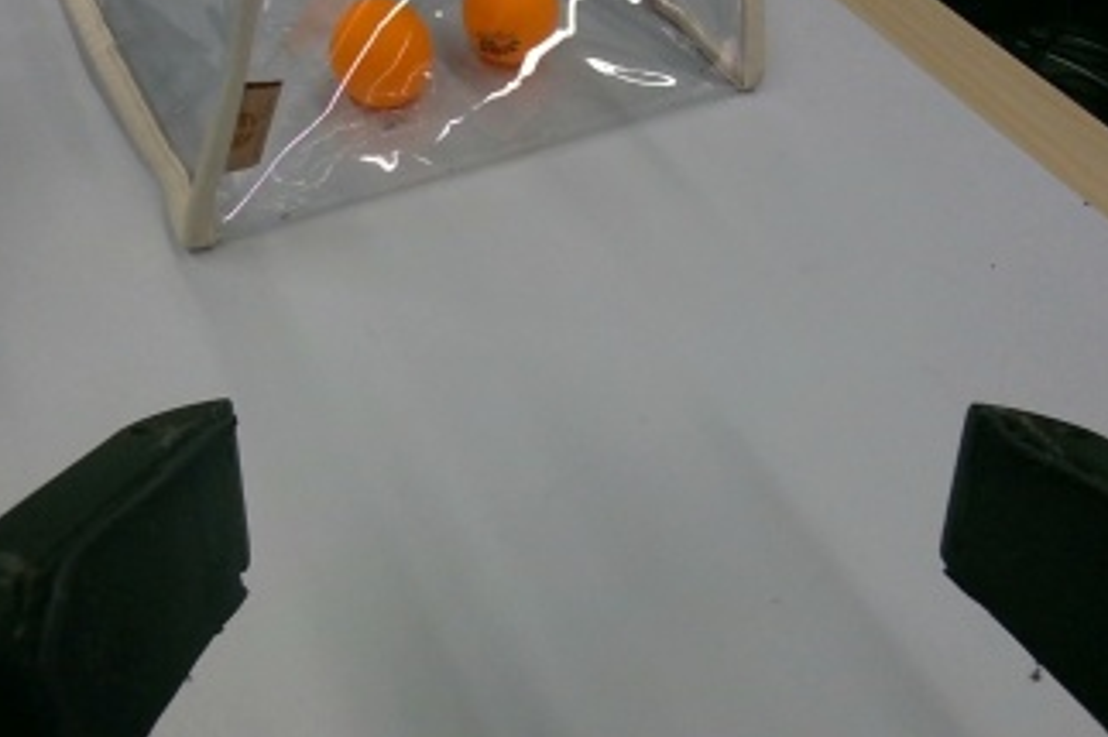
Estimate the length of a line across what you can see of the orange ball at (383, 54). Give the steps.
Actual span ≈ 3.8 cm
Opposite edges: (338, 32), (430, 78)
Span in the image = √((430 - 338)² + (78 - 32)²) = 103 px
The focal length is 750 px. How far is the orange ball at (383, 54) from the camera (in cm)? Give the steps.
Distance from the camera = focal length × actual span / span in the image = 750 × 3.8 / 103 = 27.7 cm
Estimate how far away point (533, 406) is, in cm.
23.4
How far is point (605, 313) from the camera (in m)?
0.26
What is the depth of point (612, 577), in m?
0.21
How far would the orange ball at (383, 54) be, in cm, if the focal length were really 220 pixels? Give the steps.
Distance from the camera = focal length × actual span / span in the image = 220 × 3.8 / 103 = 8.1 cm
